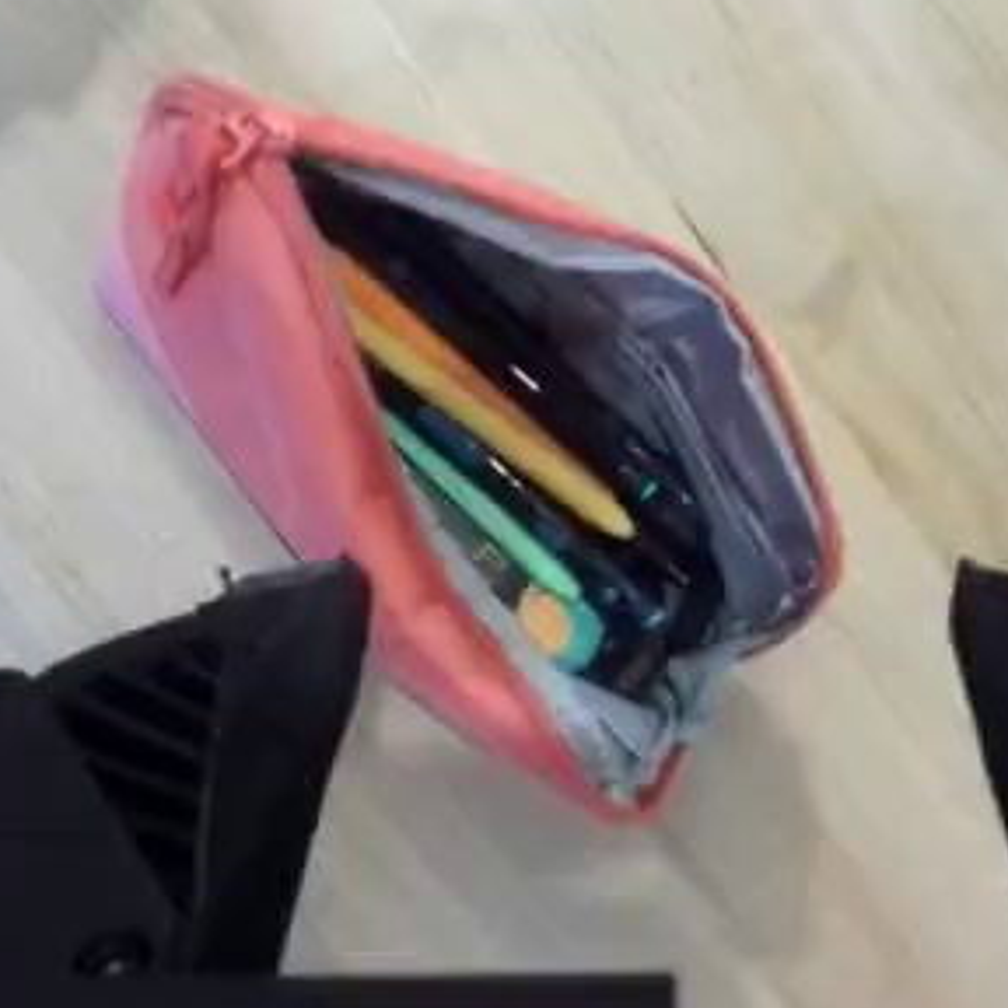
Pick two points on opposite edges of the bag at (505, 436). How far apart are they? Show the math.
Physical span ≈ 22.1 cm
Endpoints: (138, 134), (765, 650)
Span in the image = √((765 − 138)² + (650 − 134)²) = 812 px
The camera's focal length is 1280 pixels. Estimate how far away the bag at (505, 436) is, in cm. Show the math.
Depth = focal length × physical span ÷ span in the image = 1280 × 22.1 ÷ 812 = 34.8 cm
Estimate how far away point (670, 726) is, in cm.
35.8
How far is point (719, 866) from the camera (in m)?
0.405
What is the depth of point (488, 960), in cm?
38.2
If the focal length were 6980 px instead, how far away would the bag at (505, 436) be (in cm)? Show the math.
Depth = focal length × physical span ÷ span in the image = 6980 × 22.1 ÷ 812 = 190.0 cm
